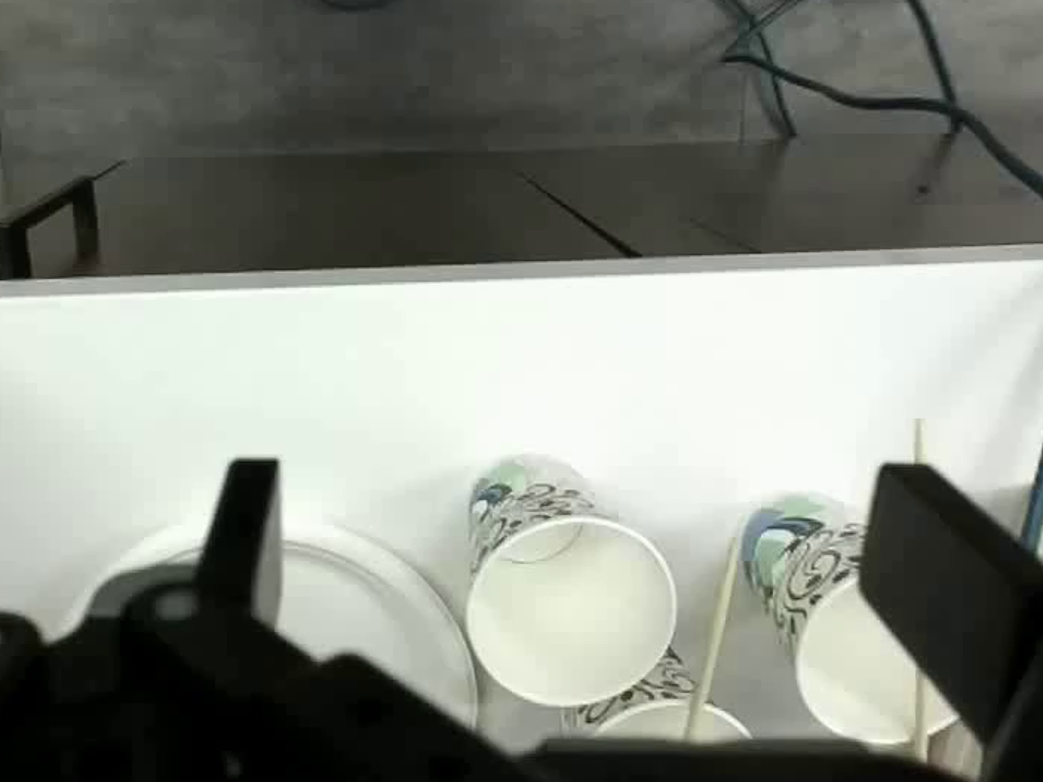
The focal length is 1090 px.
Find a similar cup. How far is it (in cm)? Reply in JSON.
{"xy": [571, 603], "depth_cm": 52.4}
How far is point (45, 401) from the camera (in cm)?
53.4
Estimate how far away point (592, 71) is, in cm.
132.9
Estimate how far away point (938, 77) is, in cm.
133.5
